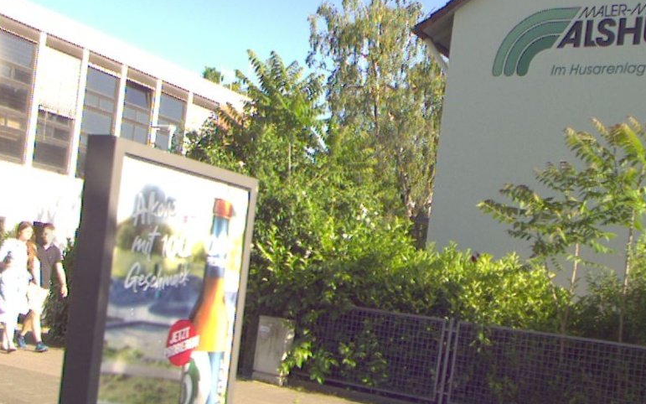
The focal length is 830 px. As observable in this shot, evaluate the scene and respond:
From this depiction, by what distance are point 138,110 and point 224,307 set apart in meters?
33.2

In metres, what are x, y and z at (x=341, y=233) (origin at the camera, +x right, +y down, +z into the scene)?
(0.25, 0.42, 11.17)

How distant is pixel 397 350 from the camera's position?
962cm

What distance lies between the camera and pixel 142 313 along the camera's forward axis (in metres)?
4.43

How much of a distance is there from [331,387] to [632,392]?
134 inches

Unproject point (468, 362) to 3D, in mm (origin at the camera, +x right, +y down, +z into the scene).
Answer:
(1631, 1729, 9116)

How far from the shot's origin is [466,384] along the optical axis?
9.01m

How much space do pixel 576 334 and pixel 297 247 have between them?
11.6ft

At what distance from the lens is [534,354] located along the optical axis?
876cm

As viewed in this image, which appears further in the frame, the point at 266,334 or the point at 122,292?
the point at 266,334

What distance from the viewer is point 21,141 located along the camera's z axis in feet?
105

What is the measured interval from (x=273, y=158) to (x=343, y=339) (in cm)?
297

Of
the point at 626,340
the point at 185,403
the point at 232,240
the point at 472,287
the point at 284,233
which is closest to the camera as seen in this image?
the point at 185,403

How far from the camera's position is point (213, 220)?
4950 mm

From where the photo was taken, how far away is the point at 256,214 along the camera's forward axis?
5227 millimetres

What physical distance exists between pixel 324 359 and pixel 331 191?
2.29 meters

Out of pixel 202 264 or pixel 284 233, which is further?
pixel 284 233

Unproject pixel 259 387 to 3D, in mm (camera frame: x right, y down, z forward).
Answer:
(-744, 2094, 9490)

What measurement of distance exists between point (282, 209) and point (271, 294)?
108cm

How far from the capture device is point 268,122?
11.6 meters

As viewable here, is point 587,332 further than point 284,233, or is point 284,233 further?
point 284,233

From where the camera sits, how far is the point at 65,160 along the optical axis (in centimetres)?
3367

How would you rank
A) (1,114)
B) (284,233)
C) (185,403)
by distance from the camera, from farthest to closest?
(1,114) → (284,233) → (185,403)
